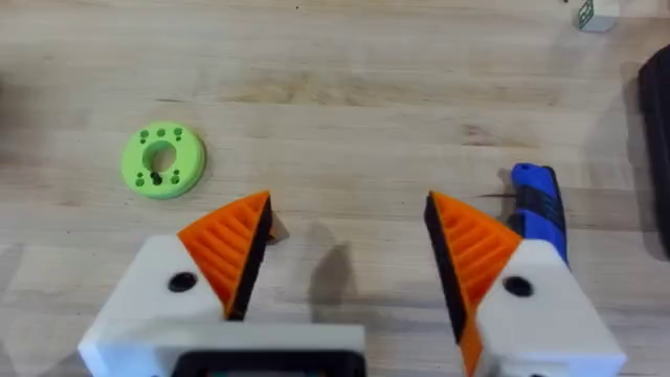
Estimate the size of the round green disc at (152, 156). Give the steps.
Actual span ≈ 9.0 cm
Endpoints: (126, 147), (201, 173)
Span in the image = √((201 − 126)² + (173 − 147)²) = 79 px
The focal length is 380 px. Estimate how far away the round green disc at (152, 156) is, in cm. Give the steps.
Distance from the camera = focal length × actual span / span in the image = 380 × 9.0 / 79 = 43.3 cm
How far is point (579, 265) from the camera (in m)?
0.399
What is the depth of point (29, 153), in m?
0.448
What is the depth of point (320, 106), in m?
0.459
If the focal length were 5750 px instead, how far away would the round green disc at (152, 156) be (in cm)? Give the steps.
Distance from the camera = focal length × actual span / span in the image = 5750 × 9.0 / 79 = 655.1 cm
